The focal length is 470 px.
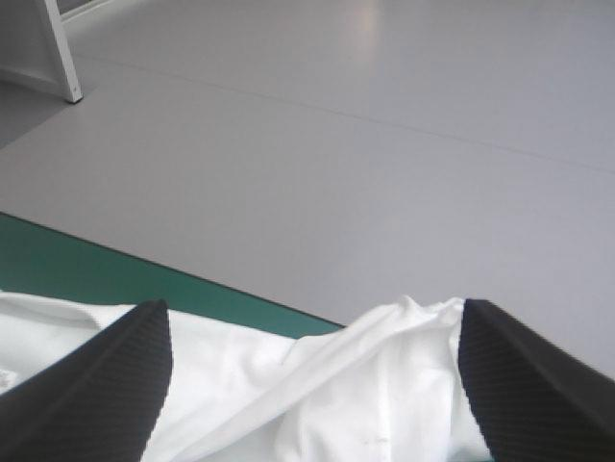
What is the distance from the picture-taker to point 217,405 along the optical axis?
0.853ft

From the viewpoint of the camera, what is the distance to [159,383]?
11.4 centimetres

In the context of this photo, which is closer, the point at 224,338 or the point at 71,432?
the point at 71,432

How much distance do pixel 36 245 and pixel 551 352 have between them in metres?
0.36

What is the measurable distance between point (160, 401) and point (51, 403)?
44 millimetres

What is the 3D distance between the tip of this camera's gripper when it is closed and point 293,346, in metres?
0.17

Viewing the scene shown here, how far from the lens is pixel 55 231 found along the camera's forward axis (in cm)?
36.4

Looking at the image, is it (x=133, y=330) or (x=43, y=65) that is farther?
(x=43, y=65)

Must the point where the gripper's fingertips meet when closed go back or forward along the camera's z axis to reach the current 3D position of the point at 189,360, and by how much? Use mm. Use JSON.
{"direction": "forward", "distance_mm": 153}

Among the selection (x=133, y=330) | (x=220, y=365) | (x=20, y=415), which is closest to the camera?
(x=20, y=415)

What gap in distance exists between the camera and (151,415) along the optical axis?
0.361ft

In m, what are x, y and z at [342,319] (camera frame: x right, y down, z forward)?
(0.024, 0.074, 0.317)

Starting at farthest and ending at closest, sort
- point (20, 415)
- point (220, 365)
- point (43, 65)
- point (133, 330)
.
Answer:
1. point (43, 65)
2. point (220, 365)
3. point (133, 330)
4. point (20, 415)

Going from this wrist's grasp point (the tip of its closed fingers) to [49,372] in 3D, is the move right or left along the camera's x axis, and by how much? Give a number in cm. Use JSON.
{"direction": "left", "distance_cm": 4.7}

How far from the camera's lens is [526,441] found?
9.0cm

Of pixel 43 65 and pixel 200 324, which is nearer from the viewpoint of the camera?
pixel 200 324

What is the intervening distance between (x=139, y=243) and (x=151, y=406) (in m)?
0.27

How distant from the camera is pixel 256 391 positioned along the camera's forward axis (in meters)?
0.27

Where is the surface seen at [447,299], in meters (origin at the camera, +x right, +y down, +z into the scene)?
(0.098, 0.064, 0.332)

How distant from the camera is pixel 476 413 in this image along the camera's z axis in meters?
0.11

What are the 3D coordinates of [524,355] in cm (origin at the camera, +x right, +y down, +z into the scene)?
(4.1, 2.8, 9.0)

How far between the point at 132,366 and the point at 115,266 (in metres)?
0.26

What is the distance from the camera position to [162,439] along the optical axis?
247 mm

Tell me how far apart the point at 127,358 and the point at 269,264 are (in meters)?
0.25

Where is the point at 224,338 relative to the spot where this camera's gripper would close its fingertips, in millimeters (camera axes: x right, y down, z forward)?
(-51, 46, 166)

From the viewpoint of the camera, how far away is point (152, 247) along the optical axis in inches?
14.08

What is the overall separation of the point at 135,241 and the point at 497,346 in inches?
12.28
